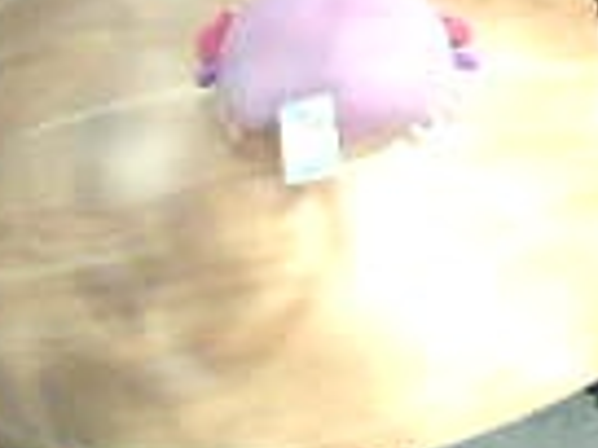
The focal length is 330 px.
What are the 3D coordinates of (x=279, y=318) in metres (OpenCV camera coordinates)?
(-0.017, 0.068, 0.250)

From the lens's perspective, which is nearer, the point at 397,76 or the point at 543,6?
the point at 397,76

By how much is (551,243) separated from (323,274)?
0.628 feet

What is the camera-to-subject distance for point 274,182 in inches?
9.45

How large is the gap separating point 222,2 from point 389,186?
0.626 ft

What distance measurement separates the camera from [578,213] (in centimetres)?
21.6

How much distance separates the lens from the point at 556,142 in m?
0.212

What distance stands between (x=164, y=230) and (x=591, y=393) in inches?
47.54

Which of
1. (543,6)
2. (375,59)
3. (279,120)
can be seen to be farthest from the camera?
(543,6)

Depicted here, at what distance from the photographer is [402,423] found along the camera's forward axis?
0.251 metres

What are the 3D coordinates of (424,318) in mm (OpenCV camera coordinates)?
(90, 75, 239)

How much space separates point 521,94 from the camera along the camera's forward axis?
21.2cm

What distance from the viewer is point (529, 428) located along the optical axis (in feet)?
3.078

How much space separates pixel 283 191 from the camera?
24.0cm

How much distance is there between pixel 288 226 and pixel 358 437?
18.2cm

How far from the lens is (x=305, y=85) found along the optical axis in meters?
0.150

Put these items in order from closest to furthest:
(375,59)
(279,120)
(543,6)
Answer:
1. (375,59)
2. (279,120)
3. (543,6)

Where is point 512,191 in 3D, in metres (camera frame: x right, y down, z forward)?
(0.164, -0.024, 0.221)

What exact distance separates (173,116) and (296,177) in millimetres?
141

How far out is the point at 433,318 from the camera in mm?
239

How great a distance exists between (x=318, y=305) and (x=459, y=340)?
115 millimetres

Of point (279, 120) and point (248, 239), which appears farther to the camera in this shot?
point (248, 239)
